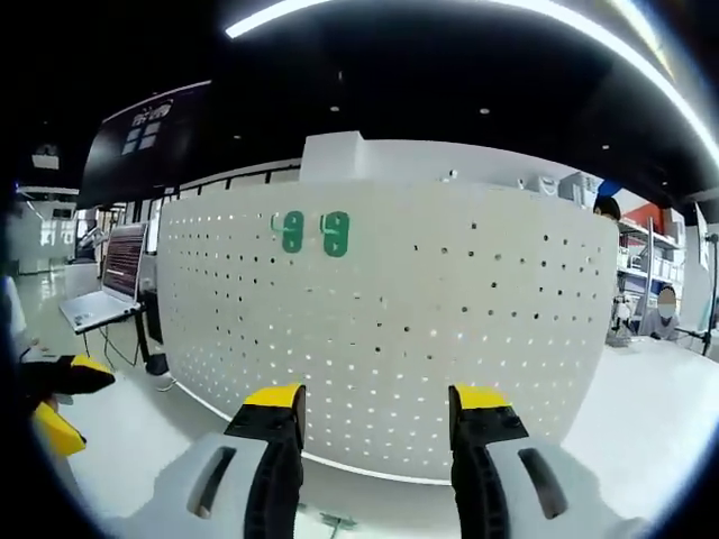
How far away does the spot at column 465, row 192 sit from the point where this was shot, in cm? 19.8 centimetres
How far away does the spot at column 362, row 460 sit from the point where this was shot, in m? 0.247 metres
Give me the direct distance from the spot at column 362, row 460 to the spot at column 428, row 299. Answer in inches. 9.3 inches
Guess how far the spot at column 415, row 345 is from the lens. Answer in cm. 22.0 centimetres
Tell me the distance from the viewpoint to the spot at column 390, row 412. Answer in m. 0.232 metres
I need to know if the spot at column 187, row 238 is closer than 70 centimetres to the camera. yes
